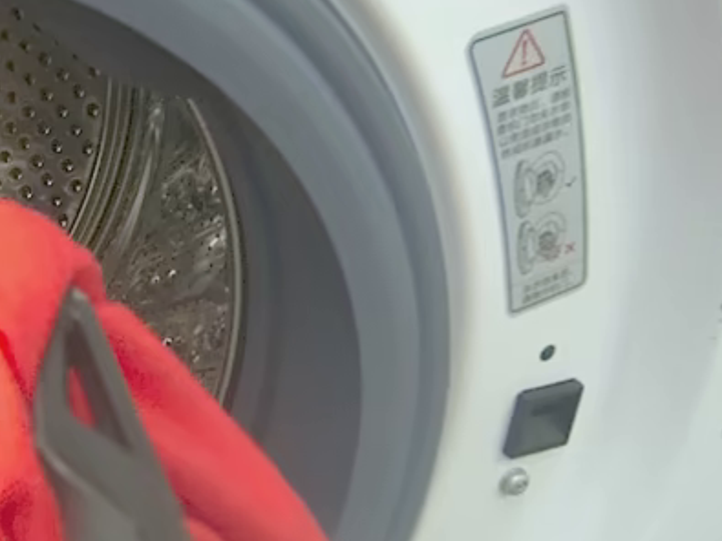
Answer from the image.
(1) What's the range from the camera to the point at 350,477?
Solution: Maybe 10.4 inches.
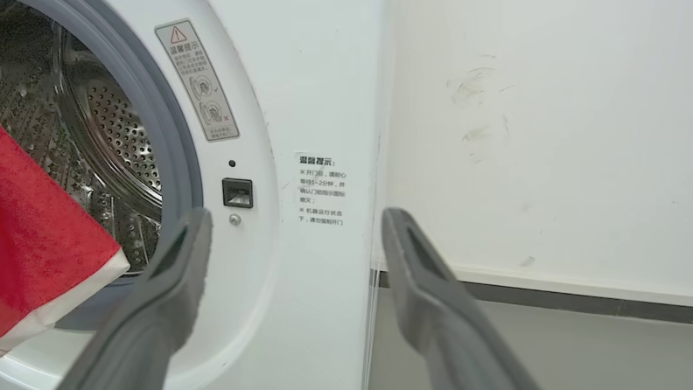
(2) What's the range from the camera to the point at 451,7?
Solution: Maybe 31.1 inches.
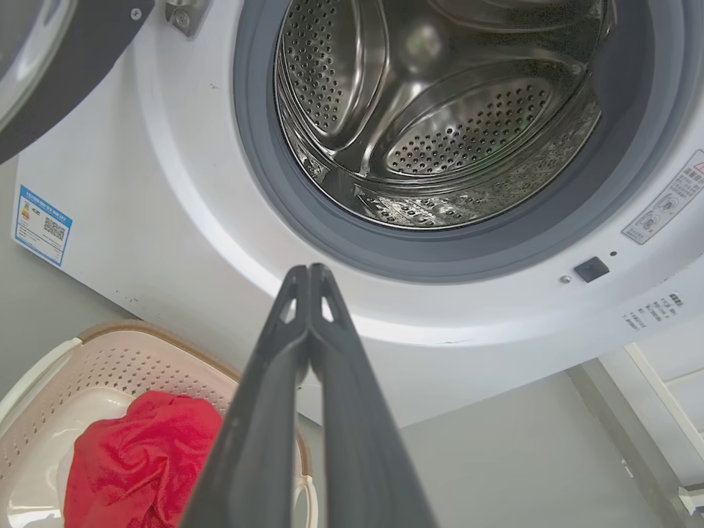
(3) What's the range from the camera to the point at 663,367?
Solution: Maybe 62.9 inches.
